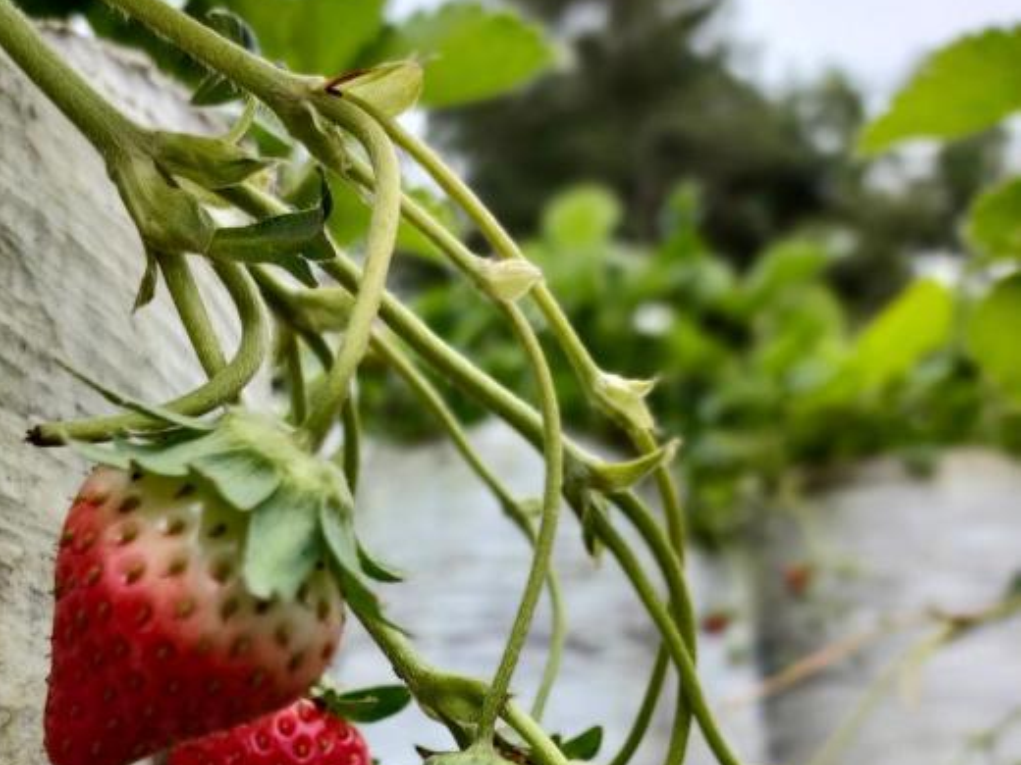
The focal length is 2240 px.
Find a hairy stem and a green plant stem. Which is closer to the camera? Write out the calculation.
Hairy stem: pixel (542, 526), depth ≈ 25.7 cm
Green plant stem: pixel (723, 760), depth ≈ 29.0 cm
Depths: 25.7 < 29.0
Answer: hairy stem
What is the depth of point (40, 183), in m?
0.28
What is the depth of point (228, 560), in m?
0.23
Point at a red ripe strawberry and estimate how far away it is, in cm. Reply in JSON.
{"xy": [167, 624], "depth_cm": 22.5}
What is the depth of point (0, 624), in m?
0.26
